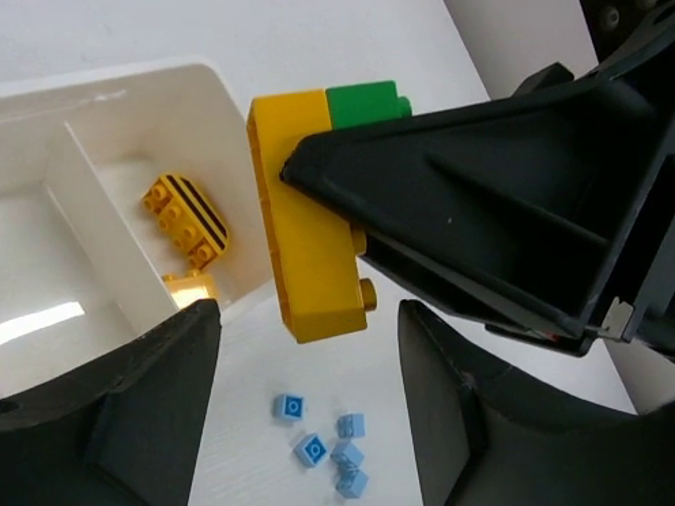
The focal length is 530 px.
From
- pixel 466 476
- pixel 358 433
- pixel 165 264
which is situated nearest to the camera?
pixel 466 476

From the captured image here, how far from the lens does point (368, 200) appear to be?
0.429 feet

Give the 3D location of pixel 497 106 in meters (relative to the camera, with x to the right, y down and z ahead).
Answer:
(0.041, -0.038, 0.137)

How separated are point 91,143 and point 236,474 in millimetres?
216

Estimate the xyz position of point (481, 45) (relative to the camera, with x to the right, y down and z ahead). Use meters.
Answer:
(0.205, -0.296, 0.756)

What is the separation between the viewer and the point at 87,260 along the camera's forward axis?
0.315 m

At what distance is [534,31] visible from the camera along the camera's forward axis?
2.296 feet

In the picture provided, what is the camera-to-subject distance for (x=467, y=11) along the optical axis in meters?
0.764

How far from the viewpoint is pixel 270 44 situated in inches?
19.26

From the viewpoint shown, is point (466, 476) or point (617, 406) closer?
point (466, 476)

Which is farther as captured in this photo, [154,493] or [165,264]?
[165,264]

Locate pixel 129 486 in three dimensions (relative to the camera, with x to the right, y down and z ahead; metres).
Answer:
(-0.033, 0.037, 0.084)

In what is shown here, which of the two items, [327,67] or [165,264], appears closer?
[165,264]

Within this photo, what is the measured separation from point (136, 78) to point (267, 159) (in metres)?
0.189

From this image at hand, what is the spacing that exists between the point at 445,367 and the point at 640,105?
9.2cm

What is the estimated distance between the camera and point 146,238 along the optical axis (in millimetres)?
343

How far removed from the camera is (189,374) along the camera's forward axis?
0.390 feet

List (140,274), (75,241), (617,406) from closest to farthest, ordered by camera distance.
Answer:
(140,274)
(75,241)
(617,406)

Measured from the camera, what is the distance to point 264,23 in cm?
49.6

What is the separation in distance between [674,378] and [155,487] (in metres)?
0.713

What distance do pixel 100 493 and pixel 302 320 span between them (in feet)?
0.213

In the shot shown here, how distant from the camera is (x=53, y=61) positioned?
1.164 feet

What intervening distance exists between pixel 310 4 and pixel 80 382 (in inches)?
21.36
